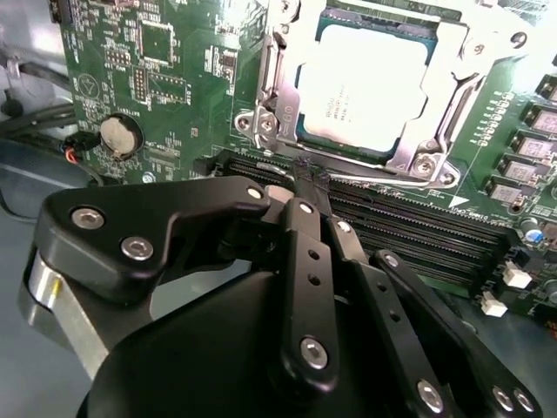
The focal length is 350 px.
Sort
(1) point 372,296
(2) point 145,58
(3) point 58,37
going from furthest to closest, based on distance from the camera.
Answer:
(3) point 58,37 → (2) point 145,58 → (1) point 372,296

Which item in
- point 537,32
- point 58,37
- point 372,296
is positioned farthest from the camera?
point 58,37

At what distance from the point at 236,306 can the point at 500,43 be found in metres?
0.12

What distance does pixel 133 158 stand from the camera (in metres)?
0.19

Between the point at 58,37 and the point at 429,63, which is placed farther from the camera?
the point at 58,37

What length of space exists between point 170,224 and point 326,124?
86 mm

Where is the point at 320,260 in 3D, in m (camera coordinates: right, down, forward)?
(0.012, 0.014, 0.092)

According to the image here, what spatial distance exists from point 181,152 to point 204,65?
48 mm

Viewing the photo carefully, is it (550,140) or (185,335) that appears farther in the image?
(550,140)

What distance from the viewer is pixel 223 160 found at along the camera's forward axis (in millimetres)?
164

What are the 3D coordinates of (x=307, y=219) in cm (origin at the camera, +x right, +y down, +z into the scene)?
(1.0, 0.4, 11.3)

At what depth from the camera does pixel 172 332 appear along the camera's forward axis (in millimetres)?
62

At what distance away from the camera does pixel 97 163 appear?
0.20 metres

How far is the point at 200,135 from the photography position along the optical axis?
0.17 m

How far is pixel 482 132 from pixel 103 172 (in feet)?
0.65

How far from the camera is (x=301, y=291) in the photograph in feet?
0.25

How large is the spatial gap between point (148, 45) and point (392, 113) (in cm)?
11.2

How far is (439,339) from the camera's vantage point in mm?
93

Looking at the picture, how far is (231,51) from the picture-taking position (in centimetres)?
14.6

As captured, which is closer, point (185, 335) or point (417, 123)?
point (185, 335)

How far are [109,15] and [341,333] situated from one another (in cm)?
16.2

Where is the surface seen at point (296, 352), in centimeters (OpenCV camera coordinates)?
(0.3, 2.6, 6.1)

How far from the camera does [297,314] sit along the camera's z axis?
69 millimetres
